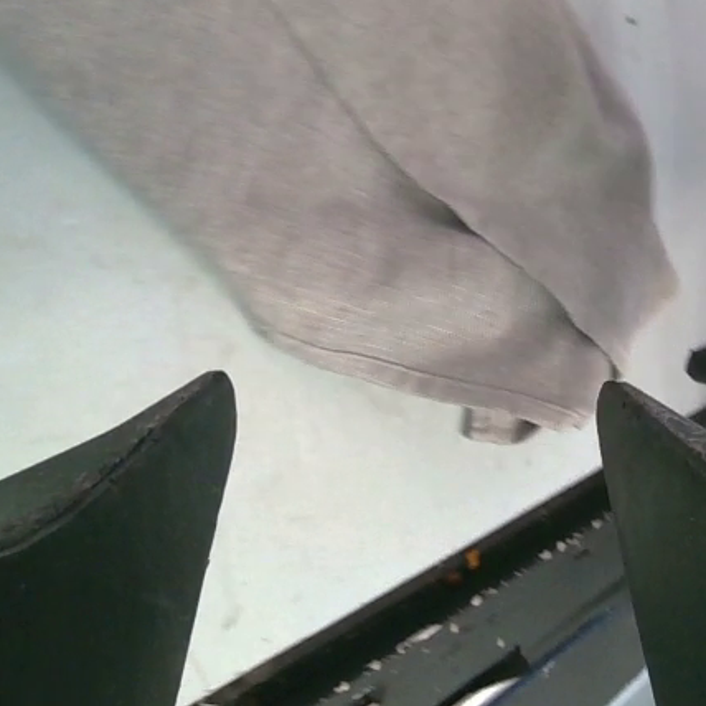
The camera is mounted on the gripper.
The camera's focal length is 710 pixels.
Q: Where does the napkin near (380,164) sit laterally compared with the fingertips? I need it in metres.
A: 0.015 metres left
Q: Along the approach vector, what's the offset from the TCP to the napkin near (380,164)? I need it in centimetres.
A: 15.1 centimetres
